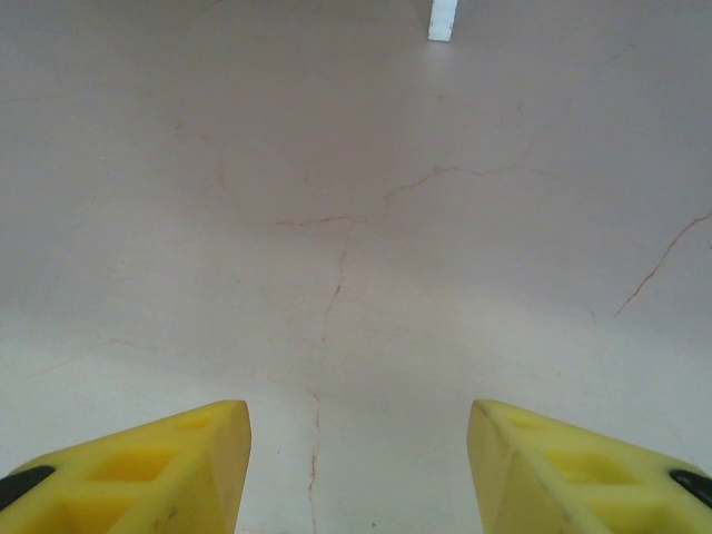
In this image, the depth of the spot at pixel (631, 27) is roughly twenty-three centimetres.
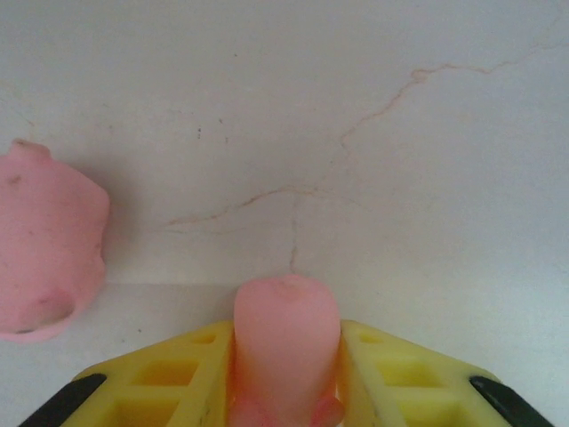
In this image, the depth of the spot at pixel (378, 165) is roughly ten centimetres.
